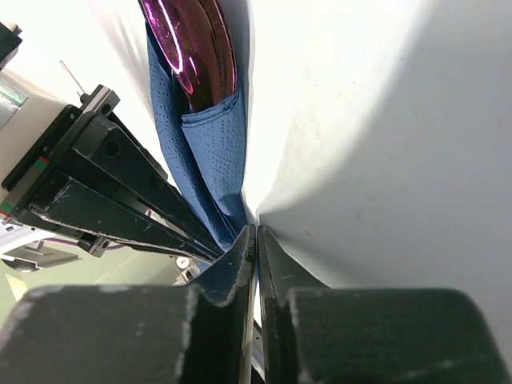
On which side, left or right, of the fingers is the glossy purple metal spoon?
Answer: left
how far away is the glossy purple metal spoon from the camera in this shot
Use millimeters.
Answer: 83
